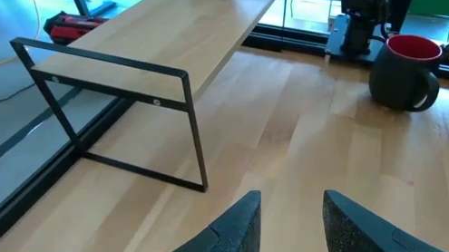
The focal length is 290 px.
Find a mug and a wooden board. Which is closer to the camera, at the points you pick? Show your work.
Mug: pixel (403, 82), depth ≈ 47.9 cm
Wooden board: pixel (181, 32), depth ≈ 39.9 cm
Comparison: 39.9 < 47.9
Closer: wooden board
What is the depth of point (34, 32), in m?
2.498
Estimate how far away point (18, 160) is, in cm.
153.5
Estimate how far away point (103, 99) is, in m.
0.509
